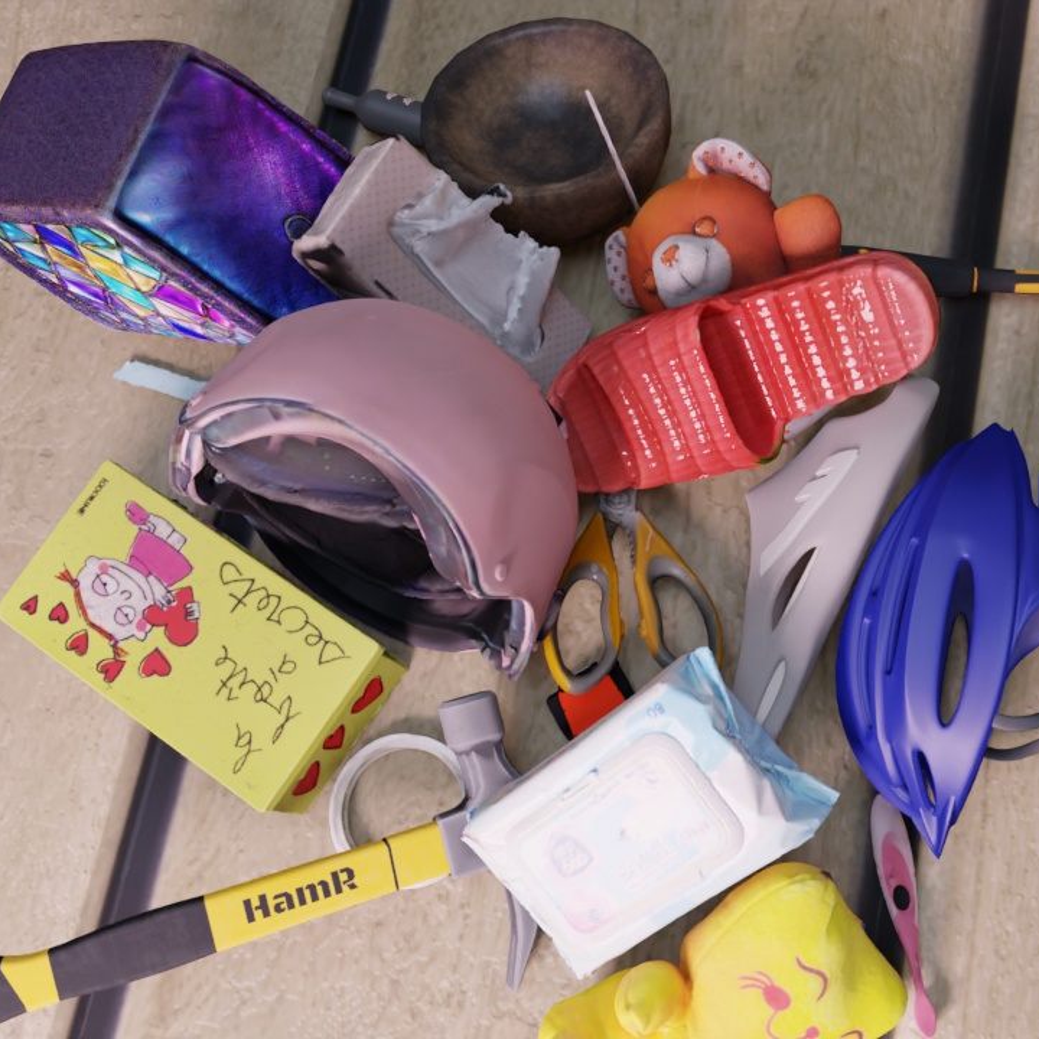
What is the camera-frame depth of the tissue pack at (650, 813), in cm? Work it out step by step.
Opposite edges: (526, 911), (766, 732)
Actual size parallel to the image plane: about 16.0 cm
Size in the image = sqrt((766 - 526)^2 + (911 - 732)^2) = 299 px
Focal length: about 1320 px
Distance from the camera = focal length * actual size / size in the image = 1320 * 16.0 / 299 = 70.6 cm
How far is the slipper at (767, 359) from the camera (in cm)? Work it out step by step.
Opposite edges: (565, 431), (940, 321)
Actual size parallel to the image plane: about 22.2 cm
Size in the image = sqrt((940 - 565)^2 + (431 - 321)^2) = 391 px
Distance from the camera = focal length * actual size / size in the image = 1320 * 22.2 / 391 = 74.9 cm
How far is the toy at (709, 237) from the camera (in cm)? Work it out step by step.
Opposite edges: (606, 271), (833, 204)
Actual size parallel to the image plane: about 14.3 cm
Size in the image = sqrt((833 - 606)^2 + (271 - 204)^2) = 237 px
Distance from the camera = focal length * actual size / size in the image = 1320 * 14.3 / 237 = 79.6 cm
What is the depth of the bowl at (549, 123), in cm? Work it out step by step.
Opposite edges: (419, 132), (670, 132)
Actual size parallel to the image plane: about 16.5 cm
Size in the image = 670 - 419 = 251 px
Distance from the camera = focal length * actual size / size in the image = 1320 * 16.5 / 251 = 86.8 cm
